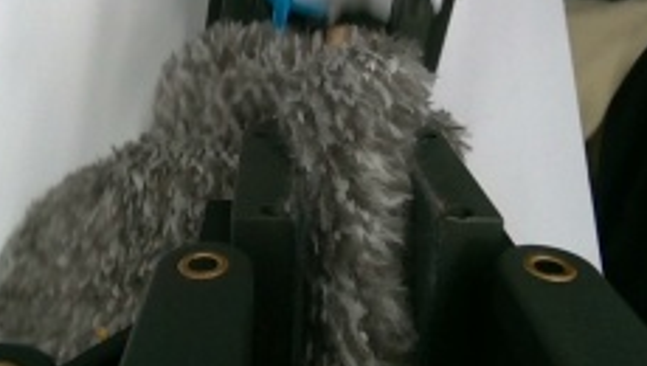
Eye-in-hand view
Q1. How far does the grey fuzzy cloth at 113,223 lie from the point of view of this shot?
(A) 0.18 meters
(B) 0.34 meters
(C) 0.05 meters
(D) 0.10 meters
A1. D

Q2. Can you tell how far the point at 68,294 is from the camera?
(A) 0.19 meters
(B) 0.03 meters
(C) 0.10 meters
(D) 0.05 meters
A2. C

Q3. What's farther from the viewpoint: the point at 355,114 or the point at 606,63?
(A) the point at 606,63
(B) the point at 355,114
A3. A

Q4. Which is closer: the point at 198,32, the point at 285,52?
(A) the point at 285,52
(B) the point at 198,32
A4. A

